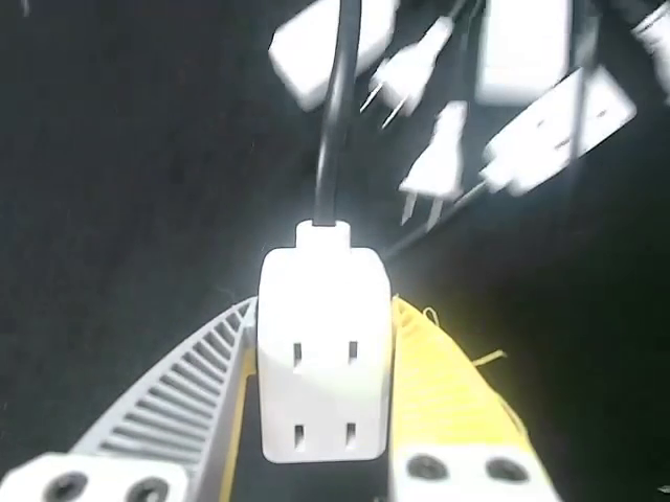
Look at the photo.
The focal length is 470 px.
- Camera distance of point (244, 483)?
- 21.2 cm
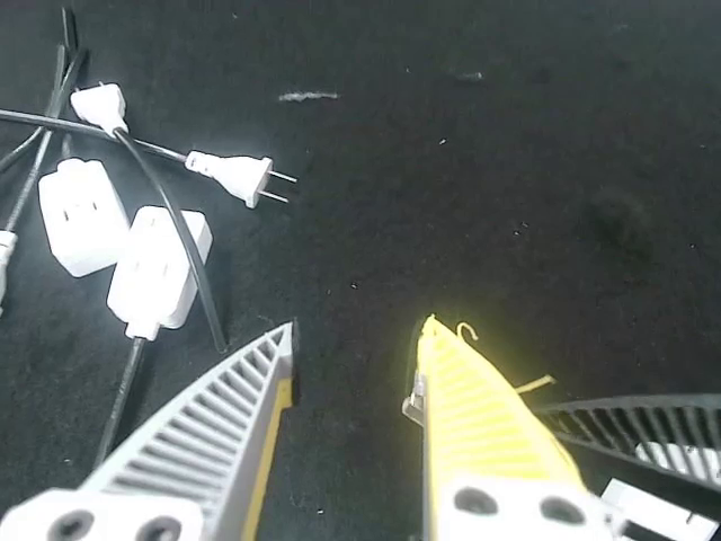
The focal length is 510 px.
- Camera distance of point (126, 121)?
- 26.5 cm
